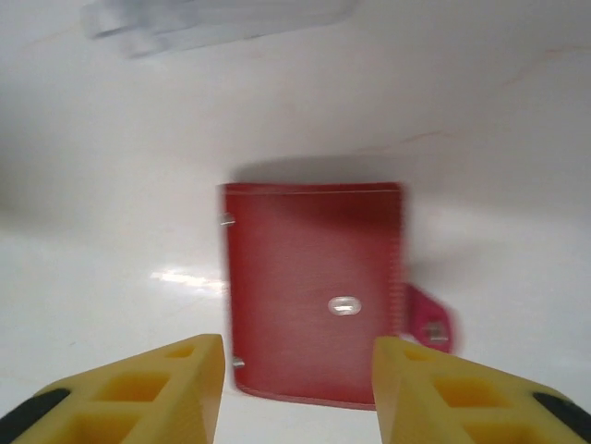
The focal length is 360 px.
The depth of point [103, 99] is 0.178 m.
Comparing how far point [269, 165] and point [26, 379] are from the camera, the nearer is point [269, 165].
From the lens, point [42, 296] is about 0.208 m away.
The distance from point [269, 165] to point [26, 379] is 0.205 m.
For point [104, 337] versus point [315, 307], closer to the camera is point [315, 307].
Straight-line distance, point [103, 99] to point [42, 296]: 0.119 m.
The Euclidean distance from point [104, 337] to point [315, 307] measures 0.130 m.
